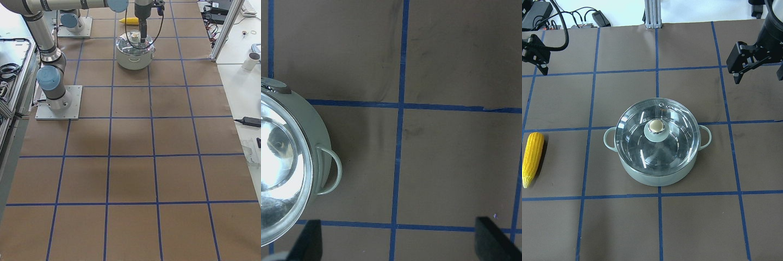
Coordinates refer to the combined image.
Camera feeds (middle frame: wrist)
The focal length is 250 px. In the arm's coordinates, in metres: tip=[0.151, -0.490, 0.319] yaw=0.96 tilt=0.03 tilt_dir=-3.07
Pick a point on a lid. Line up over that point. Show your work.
Lid: pixel (262, 157)
Going straight down, the gripper lands at: (387, 149)
Offset right in the picture ≈ -0.211 m
Offset up in the picture ≈ -0.004 m
Picture right, in the arm's axes = (cos(yaw), sin(yaw)) = (cos(0.96), sin(0.96)) = (0.574, 0.819)
Picture up, in the arm's axes = (-sin(yaw), cos(yaw)) = (-0.819, 0.574)
Move = offset right * picture right + offset up * picture up = -0.211 * (0.574, 0.819) + (-0.004) * (-0.819, 0.574) = (-0.118, -0.175) m
New position = tip + move = (0.151, -0.490) + (-0.118, -0.175) = (0.033, -0.665) m
Distance to move = sqrt((-0.118)^2 + (-0.175)^2) = 0.211 m
Lined up before the move (within 0.02 m)? 0.211 >= 0.02, so no
